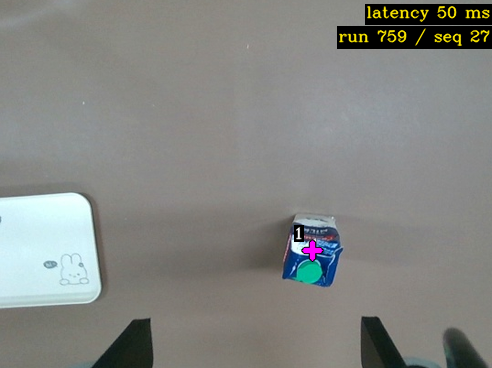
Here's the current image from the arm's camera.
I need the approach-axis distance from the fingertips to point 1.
299 mm.
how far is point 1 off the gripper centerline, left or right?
Right 57 mm.
